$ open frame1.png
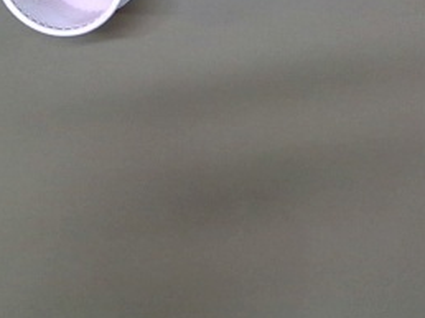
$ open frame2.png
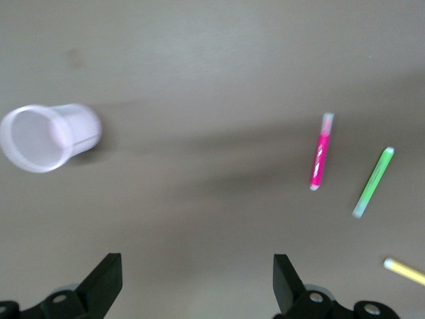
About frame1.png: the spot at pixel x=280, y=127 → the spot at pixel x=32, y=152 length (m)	0.224
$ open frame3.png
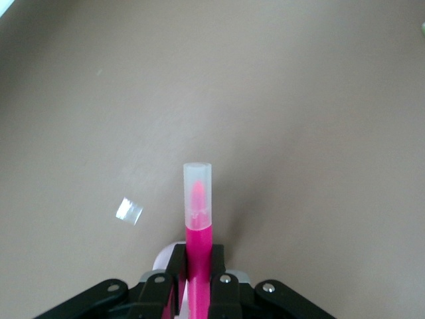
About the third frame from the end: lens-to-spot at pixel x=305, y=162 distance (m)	0.584
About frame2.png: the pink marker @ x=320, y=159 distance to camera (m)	0.435
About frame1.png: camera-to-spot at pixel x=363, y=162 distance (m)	0.581
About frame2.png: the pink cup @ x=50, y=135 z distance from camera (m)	0.425
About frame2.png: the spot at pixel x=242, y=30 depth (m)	0.388
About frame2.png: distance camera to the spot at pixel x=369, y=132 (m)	0.425
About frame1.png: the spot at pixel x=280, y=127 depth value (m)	0.575
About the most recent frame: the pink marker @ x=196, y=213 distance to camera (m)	0.139
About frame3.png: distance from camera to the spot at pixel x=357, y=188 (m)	0.382
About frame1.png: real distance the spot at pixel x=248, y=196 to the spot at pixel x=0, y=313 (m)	0.265
